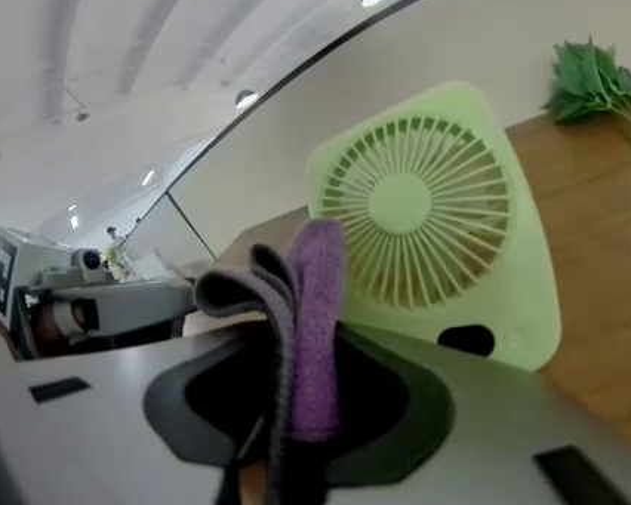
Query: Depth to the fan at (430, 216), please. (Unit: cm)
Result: 11.1
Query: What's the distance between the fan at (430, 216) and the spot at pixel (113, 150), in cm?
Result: 473.8
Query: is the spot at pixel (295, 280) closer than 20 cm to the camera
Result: yep
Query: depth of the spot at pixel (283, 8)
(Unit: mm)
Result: 2420
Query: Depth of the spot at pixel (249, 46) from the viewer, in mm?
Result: 3077
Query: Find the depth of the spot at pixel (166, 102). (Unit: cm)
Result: 324.8
